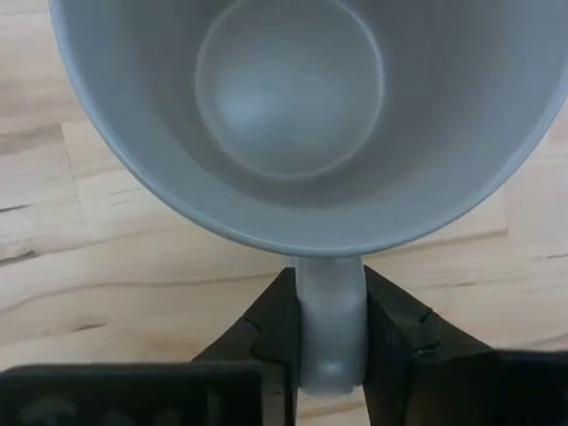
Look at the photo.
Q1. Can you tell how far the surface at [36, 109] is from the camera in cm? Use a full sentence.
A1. The surface at [36, 109] is at a depth of 15.4 cm.

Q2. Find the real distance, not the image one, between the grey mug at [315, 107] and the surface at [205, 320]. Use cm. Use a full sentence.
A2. The distance separating the grey mug at [315, 107] and the surface at [205, 320] is roughly 10.2 cm.

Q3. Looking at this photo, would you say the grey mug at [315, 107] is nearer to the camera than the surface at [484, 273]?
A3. yep

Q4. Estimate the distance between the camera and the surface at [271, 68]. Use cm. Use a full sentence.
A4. The surface at [271, 68] has a depth from the camera of 14.2 cm.

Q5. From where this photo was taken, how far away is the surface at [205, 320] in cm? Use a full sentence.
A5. The distance between the camera and the surface at [205, 320] comes out to 16.9 cm.

